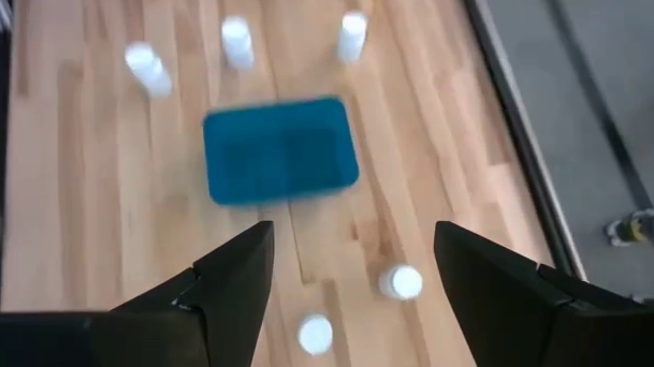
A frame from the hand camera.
Between point 240,178 and the basket seen at 280,150, how far is it? Measure in mm. A rough figure will do.
Answer:
69 mm
Out of point 89,276 and point 576,185, which is closer in?
Answer:
Point 89,276
In this picture, how far from the camera is the basket seen at 280,150? Measure in mm. A rough figure will do.
Answer:
499 mm
Depth comparison between point 639,260 and point 240,178: which is farther?
Answer:
Point 639,260
From the camera, how far is point 237,69? Measure in mm. A rough figure will do.
Answer:
530 mm
How far into the scene is point 351,317, counting from the camera? Measure in mm. A rough figure will do.
Answer:
453 mm
What's the distance to point 229,263 from the camera position? Measure in mm. A rough figure will do.
Answer:
76 mm
